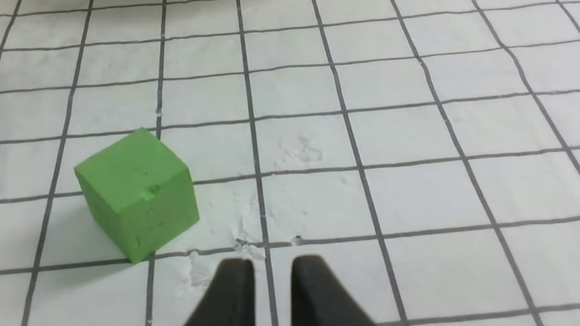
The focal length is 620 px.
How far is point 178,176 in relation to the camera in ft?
0.794

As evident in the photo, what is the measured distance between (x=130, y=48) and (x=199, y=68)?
48 millimetres

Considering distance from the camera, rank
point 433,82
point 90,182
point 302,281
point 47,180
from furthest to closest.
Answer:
point 433,82, point 47,180, point 90,182, point 302,281

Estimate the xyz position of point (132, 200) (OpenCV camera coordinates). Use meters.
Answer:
(-0.059, 0.014, 0.232)

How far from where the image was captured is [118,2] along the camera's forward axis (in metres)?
0.394

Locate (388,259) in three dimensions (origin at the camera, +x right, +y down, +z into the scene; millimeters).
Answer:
(39, 38, 254)

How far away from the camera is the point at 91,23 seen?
0.378 meters

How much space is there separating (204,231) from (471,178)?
0.120 m

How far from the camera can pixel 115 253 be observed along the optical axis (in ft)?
0.847

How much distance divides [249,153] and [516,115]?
13.1 centimetres

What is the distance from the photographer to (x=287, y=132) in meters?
0.307

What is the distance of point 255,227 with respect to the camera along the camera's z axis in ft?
0.873

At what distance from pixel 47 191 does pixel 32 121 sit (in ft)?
0.172

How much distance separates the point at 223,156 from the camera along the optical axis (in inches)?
11.67

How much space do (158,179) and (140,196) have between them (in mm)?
10

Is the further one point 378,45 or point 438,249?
point 378,45

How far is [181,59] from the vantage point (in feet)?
1.151

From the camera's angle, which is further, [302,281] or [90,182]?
[90,182]

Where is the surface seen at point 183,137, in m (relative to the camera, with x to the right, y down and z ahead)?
(-0.053, -0.013, 0.306)

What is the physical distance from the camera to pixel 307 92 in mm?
327

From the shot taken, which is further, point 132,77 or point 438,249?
point 132,77

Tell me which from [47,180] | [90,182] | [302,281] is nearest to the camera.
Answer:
[302,281]
